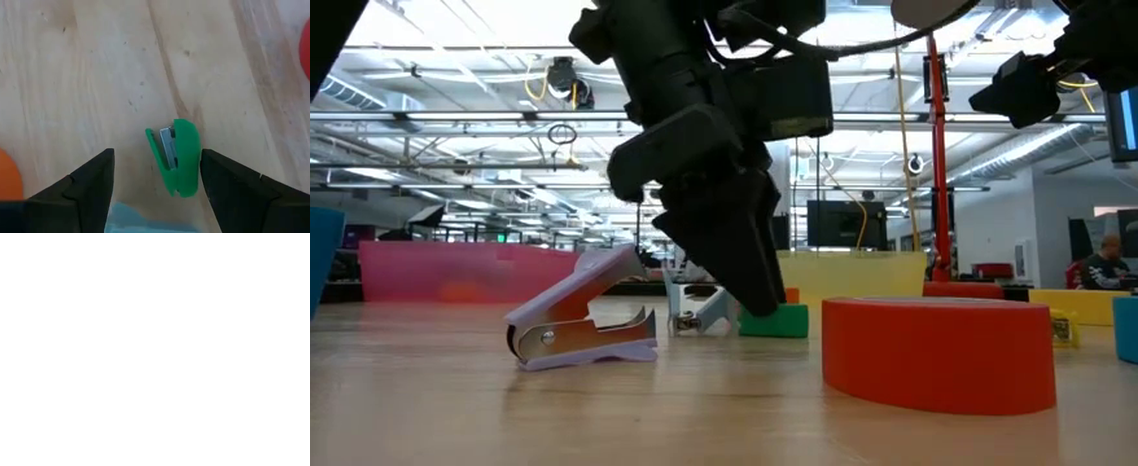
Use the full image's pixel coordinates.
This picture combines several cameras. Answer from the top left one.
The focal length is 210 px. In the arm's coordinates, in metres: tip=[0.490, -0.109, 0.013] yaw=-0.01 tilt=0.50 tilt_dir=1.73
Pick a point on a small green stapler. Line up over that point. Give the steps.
Small green stapler: pixel (177, 157)
Where the gripper would land: (155, 155)
Error right in the picture ≈ 0.011 m
Error up in the picture ≈ -0.001 m
Picture right, in the arm's axes = (cos(yaw), sin(yaw)) = (cos(-0.01), sin(-0.01)) = (1.000, -0.010)
Picture up, in the arm's axes = (-sin(yaw), cos(yaw)) = (0.010, 1.000)
Move = error right * picture right + error up * picture up = 0.011 * (1.000, -0.010) + (-0.001) * (0.010, 1.000) = (0.011, -0.001) m
Goal = tip + move = (0.490, -0.109) + (0.011, -0.001) = (0.501, -0.110) m
Distance to move = sqrt(0.011^2 + (-0.001)^2) = 0.011 m
Already lined up (within 0.02 m)? 0.011 < 0.02, so yes
